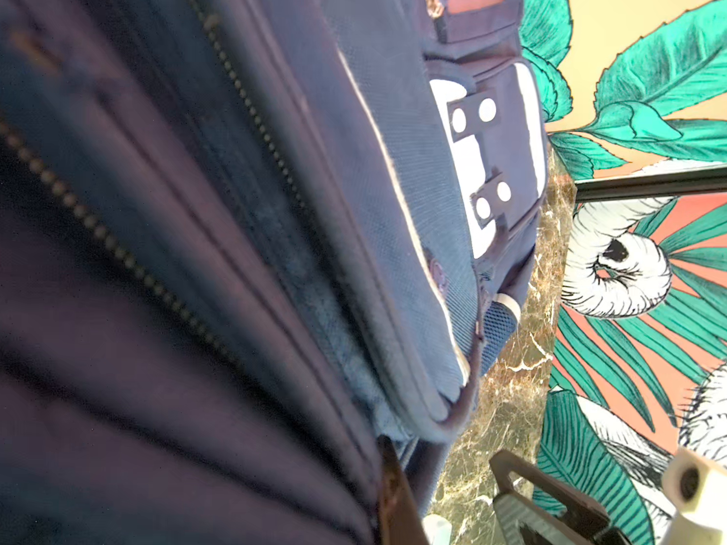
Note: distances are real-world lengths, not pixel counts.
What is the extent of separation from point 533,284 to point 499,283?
0.265 m

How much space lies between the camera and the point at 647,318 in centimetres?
56.3

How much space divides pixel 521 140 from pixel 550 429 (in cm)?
55.3

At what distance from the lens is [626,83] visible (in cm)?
43.0

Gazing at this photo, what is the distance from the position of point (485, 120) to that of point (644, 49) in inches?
12.32

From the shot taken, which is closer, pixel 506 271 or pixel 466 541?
pixel 506 271

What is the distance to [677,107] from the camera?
44.6cm

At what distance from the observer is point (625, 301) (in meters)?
0.590

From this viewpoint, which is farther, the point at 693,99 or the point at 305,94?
the point at 693,99

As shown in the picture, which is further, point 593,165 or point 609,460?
point 593,165

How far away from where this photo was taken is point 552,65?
0.430 metres

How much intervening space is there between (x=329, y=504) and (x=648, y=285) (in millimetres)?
715

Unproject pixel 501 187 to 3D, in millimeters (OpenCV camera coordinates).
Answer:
(113, -65, 268)

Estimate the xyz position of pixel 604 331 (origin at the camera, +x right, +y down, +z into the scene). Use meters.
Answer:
(0.439, 0.100, 0.601)

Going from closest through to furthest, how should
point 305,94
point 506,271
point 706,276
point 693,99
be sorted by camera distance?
point 305,94
point 506,271
point 693,99
point 706,276

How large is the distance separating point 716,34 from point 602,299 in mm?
395

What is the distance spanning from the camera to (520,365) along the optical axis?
481 millimetres

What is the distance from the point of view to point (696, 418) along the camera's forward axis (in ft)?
1.618

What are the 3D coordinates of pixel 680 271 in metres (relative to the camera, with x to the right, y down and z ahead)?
(0.529, -0.002, 0.549)

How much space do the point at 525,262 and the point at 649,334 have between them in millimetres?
426

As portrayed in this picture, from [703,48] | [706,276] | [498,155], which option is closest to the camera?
[498,155]

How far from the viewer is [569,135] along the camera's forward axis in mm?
547

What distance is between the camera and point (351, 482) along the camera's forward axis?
0.217 ft
